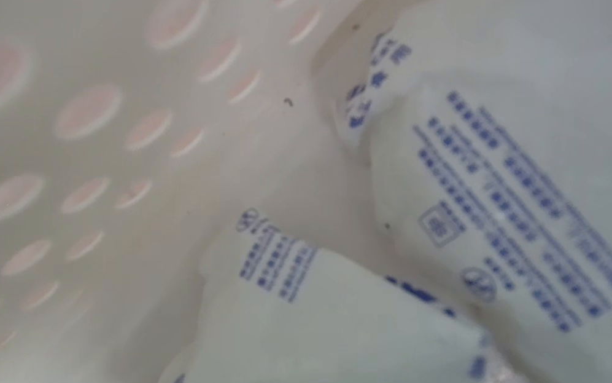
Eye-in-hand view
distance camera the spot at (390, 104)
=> 3.3in.
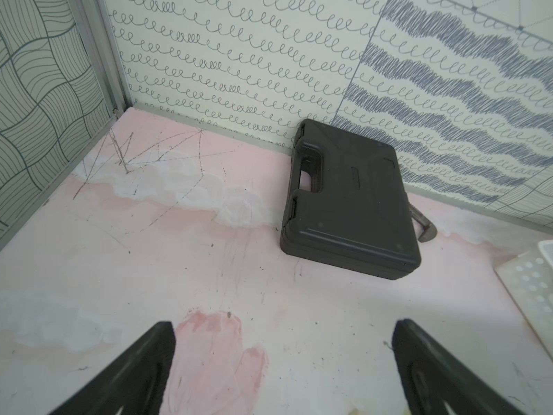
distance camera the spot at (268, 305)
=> 11.5in.
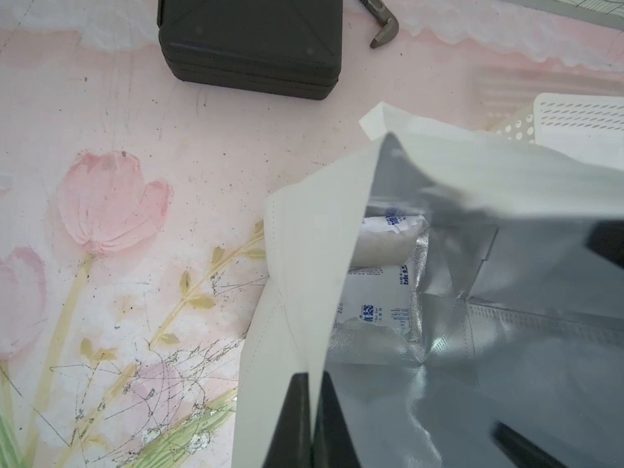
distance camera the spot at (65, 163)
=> 11.6in.
